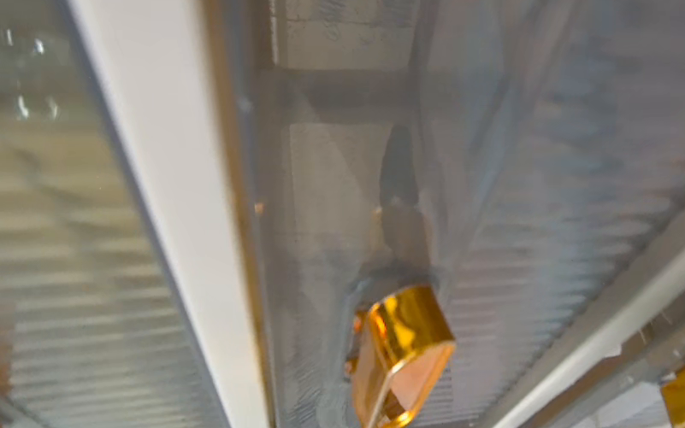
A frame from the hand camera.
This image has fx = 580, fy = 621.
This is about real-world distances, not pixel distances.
The spot at (x=84, y=250) from the spot at (x=256, y=290), distance?
23 millimeters

Which has the larger depth value, the spot at (x=256, y=290) or the spot at (x=682, y=372)?
the spot at (x=682, y=372)

Looking at this photo, what's the depth of the spot at (x=84, y=250)?
78 millimeters

At what distance from the camera does the spot at (x=237, y=313) appear?
91 millimeters

Which is further into the scene, the spot at (x=64, y=327) or the spot at (x=44, y=231)?
the spot at (x=64, y=327)

If you measured straight from the spot at (x=64, y=327) to the spot at (x=237, y=313) with a ruler, what would you get?
26 millimeters

